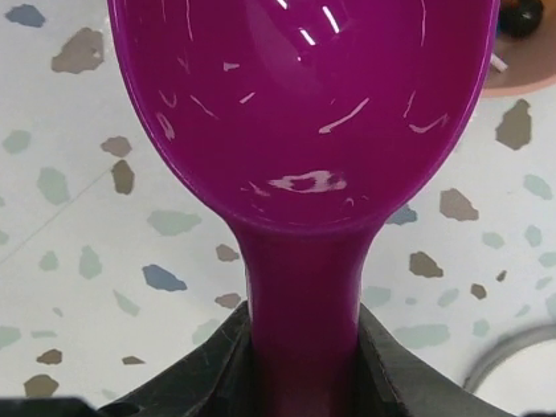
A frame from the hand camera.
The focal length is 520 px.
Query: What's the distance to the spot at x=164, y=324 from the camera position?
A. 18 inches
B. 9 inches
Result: B. 9 inches
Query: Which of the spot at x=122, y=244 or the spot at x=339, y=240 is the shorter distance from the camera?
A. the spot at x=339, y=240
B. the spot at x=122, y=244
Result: A. the spot at x=339, y=240
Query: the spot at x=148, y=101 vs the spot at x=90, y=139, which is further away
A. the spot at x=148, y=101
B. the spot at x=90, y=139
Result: B. the spot at x=90, y=139
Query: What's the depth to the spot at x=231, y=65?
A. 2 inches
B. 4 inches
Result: B. 4 inches
